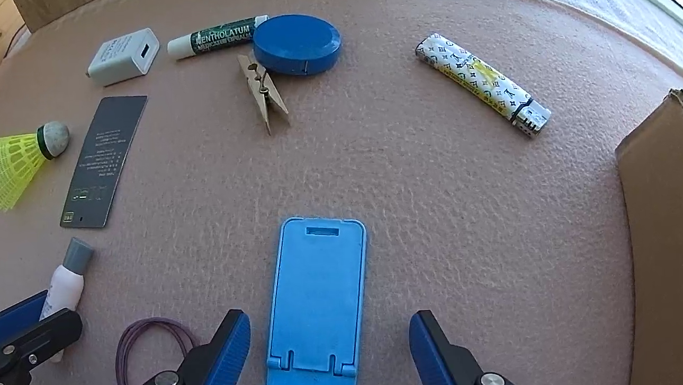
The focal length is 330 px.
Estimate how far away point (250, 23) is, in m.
0.171
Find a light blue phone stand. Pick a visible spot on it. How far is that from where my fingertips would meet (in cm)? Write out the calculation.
Where the fingertips would meet: pixel (330, 322), depth ≈ 12.9 cm
Light blue phone stand: pixel (318, 314), depth ≈ 12.7 cm
Ahead = object depth − fingertip depth = 12.7 − 12.9 = -0.2 cm
Right of the fingertips ≈ -0.5 cm
Down from the fingertips ≈ -0.4 cm
Total distance = √(ahead² + right² + down²) = √((-0.2)² + (-0.5)² + (-0.4)²) = 0.7 cm
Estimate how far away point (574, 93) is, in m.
0.152
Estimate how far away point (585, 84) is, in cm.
15.4
